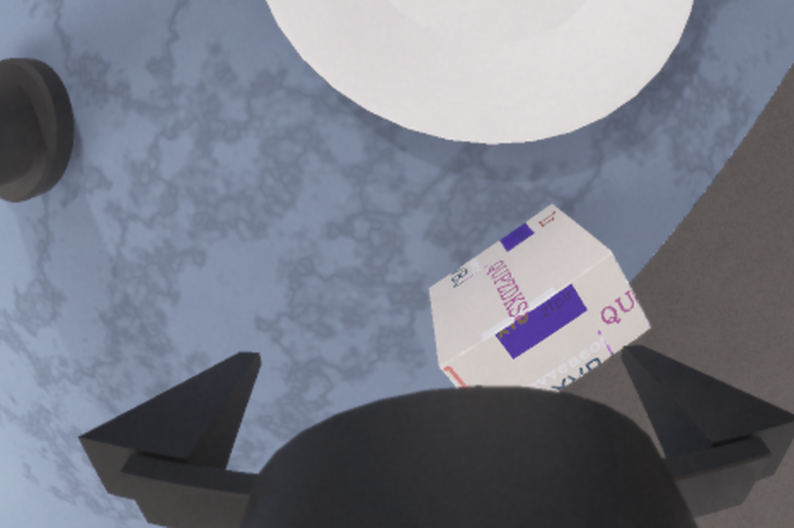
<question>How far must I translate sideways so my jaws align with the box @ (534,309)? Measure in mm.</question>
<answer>right by 38</answer>
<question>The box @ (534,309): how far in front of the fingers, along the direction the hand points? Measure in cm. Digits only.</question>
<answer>6</answer>
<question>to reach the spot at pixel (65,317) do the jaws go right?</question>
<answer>no</answer>
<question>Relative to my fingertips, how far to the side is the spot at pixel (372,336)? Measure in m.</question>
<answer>left by 0.03</answer>
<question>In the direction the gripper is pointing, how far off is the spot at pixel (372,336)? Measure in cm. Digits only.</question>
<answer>13</answer>
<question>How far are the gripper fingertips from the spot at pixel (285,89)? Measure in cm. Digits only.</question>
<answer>17</answer>
